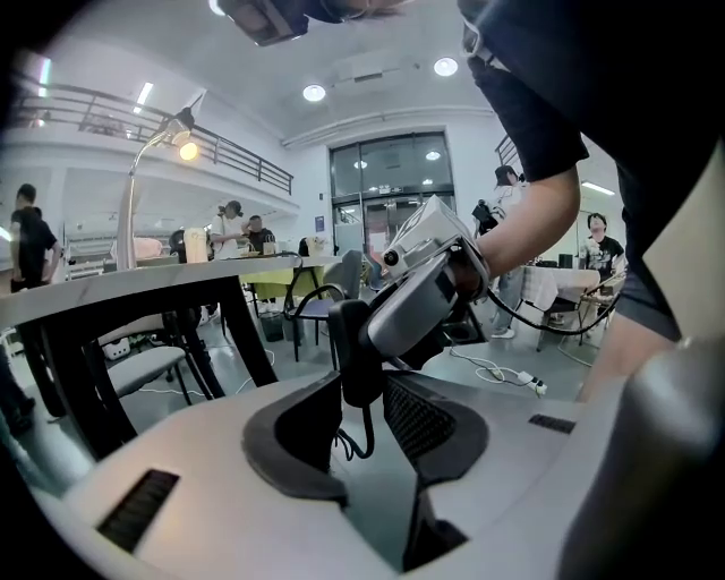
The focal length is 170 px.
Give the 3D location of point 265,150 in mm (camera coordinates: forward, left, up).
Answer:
(3439, 2561, 3685)

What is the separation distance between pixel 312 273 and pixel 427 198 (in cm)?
382.2

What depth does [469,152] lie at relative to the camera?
3.311 metres

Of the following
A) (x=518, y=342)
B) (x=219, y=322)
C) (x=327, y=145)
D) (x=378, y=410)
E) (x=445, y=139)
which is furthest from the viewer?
(x=327, y=145)

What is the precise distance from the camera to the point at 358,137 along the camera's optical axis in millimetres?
3915

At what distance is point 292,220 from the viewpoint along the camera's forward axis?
475.3cm

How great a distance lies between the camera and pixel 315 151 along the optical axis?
4.227 metres

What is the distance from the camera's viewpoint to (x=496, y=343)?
120.3cm

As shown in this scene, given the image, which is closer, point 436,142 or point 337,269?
point 337,269

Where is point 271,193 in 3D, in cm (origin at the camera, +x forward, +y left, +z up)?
(355.1, 220.5, 232.7)

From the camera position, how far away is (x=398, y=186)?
4.170m

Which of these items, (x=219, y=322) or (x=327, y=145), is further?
(x=327, y=145)

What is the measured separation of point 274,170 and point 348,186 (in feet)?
6.948

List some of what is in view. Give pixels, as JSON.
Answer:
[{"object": "black-legged table", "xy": [125, 298]}, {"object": "lamp", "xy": [185, 147]}]

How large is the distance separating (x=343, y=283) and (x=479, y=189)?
4.618 meters

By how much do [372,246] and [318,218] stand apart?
5.633 ft

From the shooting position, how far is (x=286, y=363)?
1.207 meters

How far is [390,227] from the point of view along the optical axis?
14.513 feet
